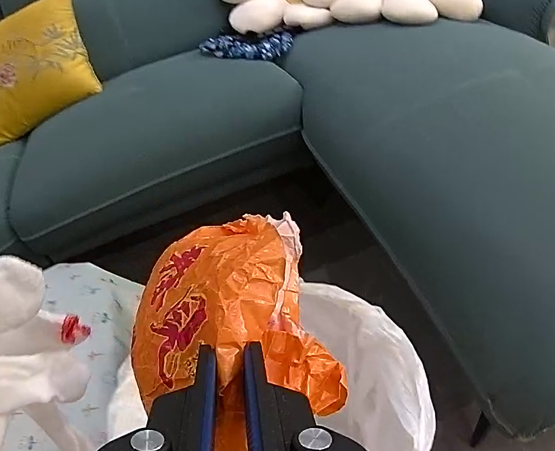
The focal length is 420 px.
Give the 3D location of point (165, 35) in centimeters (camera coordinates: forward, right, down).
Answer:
(118.3, -33.4, -59.6)

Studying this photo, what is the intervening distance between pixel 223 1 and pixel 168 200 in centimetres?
74.1

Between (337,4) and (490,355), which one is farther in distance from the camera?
(337,4)

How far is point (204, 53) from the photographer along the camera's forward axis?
1.085 meters

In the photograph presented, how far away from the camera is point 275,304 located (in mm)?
135

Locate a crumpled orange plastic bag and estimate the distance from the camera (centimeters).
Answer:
(222,308), 12.6 centimeters

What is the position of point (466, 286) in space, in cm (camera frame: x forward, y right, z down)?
(47.4, 23.2, 7.0)

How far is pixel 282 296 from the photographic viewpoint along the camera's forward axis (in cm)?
13.8

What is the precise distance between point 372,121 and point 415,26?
47.5 centimetres

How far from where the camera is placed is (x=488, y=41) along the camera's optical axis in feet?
2.823

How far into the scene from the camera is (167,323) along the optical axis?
147 mm

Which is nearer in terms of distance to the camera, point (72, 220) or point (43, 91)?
point (72, 220)

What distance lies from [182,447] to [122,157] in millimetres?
838

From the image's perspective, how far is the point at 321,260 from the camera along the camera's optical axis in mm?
1038

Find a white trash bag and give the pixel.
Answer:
(384,375)

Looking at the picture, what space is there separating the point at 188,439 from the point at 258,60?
3.361ft

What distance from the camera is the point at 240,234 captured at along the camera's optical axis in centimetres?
16.2

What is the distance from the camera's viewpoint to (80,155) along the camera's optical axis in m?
0.842

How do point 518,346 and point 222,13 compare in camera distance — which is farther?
point 222,13
